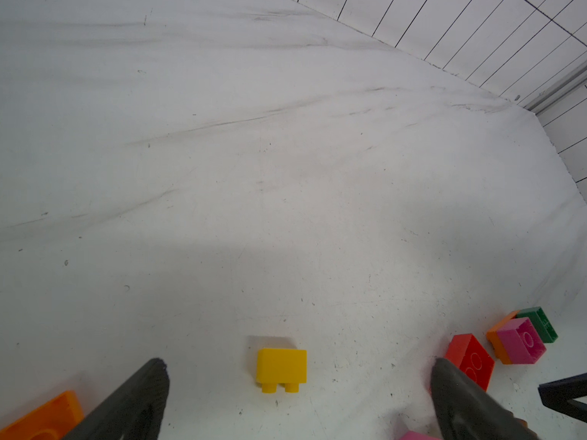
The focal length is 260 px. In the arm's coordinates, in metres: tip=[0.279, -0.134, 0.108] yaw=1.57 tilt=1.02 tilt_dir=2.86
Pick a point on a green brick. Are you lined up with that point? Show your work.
Green brick: pixel (535, 314)
Where the gripper would land if it went straight down: (238, 370)
Gap right in the image ≈ 0.299 m
Gap up in the image ≈ 0.048 m
Image right, in the arm's axes = (cos(yaw), sin(yaw)) = (cos(1.57), sin(1.57)) = (0.001, 1.000)
Image up, in the arm's axes = (-sin(yaw), cos(yaw)) = (-1.000, 0.001)
Move = gap right × image right + gap up × image up = 0.299 × (0.001, 1.000) + 0.048 × (-1.000, 0.001) = (-0.048, 0.299) m
Target = tip + move = (0.279, -0.134) + (-0.048, 0.299) = (0.231, 0.165) m
Distance to move = √((-0.048)² + 0.299²) = 0.303 m
Lined up (within 0.02 m)? 0.303 ≥ 0.02, so no
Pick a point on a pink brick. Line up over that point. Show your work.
Pink brick: pixel (520, 338)
Where the gripper would land if it went straight down: (238, 370)
Gap right in the image ≈ 0.259 m
Gap up in the image ≈ 0.025 m
Image right, in the arm's axes = (cos(yaw), sin(yaw)) = (cos(1.57), sin(1.57)) = (0.001, 1.000)
Image up, in the arm's axes = (-sin(yaw), cos(yaw)) = (-1.000, 0.001)
Move = gap right × image right + gap up × image up = 0.259 × (0.001, 1.000) + 0.025 × (-1.000, 0.001) = (-0.025, 0.259) m
Target = tip + move = (0.279, -0.134) + (-0.025, 0.259) = (0.254, 0.125) m
Distance to move = √((-0.025)² + 0.259²) = 0.260 m
Lined up before moving (within 0.02 m)? 0.260 ≥ 0.02, so no
